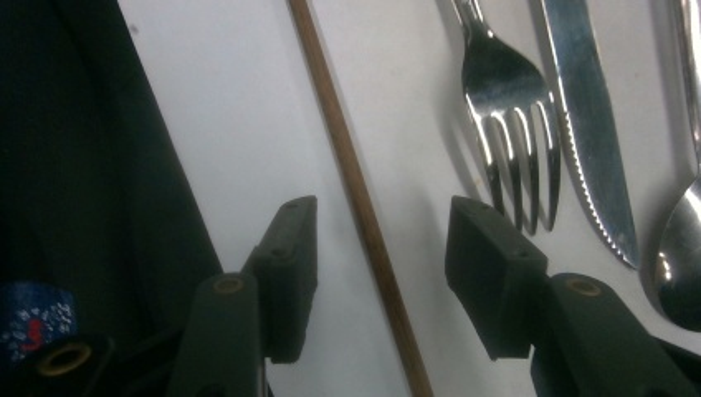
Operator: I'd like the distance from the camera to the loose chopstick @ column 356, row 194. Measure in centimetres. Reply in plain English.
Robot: The loose chopstick @ column 356, row 194 appears at a camera distance of 12.2cm.
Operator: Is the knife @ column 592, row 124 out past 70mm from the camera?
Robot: yes
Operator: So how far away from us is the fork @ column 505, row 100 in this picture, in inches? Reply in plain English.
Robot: The camera is separated from the fork @ column 505, row 100 by 4.1in.
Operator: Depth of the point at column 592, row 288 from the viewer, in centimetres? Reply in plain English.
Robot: The distance between the lens and the point at column 592, row 288 is 6.4cm.
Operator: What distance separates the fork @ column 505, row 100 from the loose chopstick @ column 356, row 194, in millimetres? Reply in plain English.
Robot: distance from the fork @ column 505, row 100 to the loose chopstick @ column 356, row 194 is roughly 54mm
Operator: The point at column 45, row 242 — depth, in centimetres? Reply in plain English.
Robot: The estimated depth of the point at column 45, row 242 from the camera is 13.5cm.
